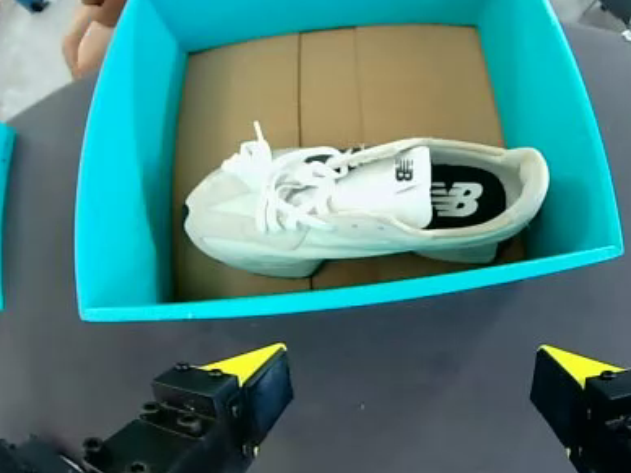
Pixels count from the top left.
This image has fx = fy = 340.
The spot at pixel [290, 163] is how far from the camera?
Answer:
0.240m
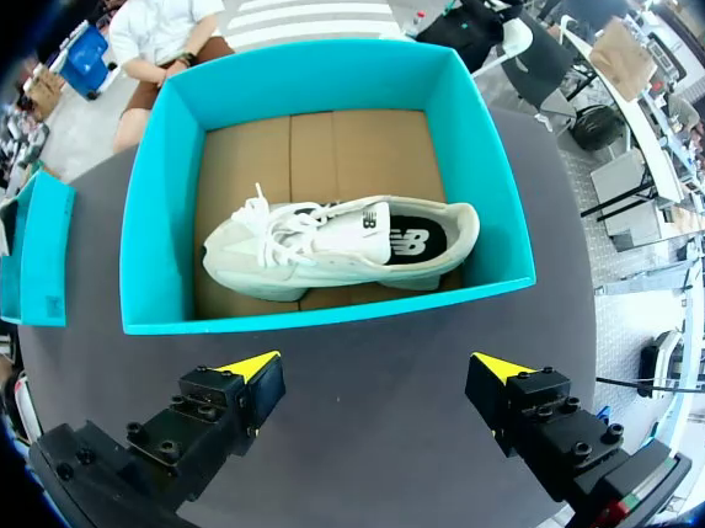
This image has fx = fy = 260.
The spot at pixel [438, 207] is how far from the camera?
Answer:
0.236m
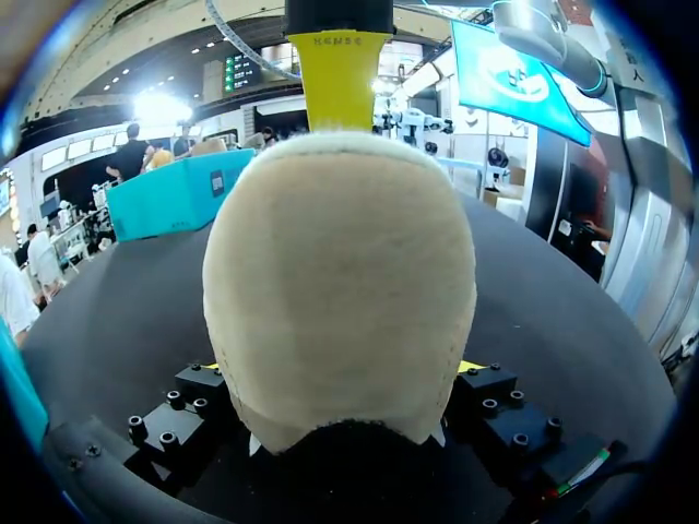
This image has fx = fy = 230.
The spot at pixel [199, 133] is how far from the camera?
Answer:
3.990m
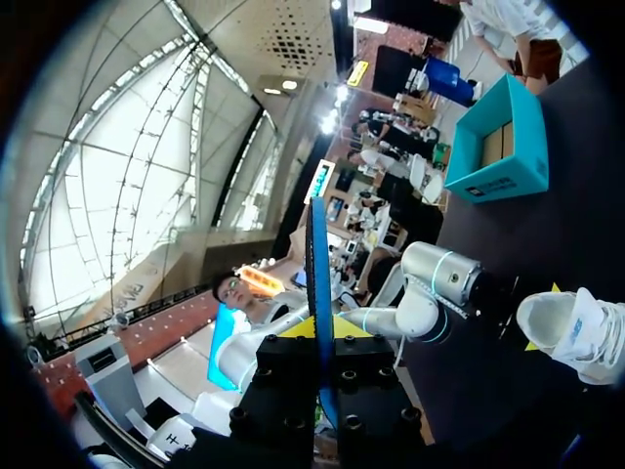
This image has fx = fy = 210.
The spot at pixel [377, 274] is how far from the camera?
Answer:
1.519m
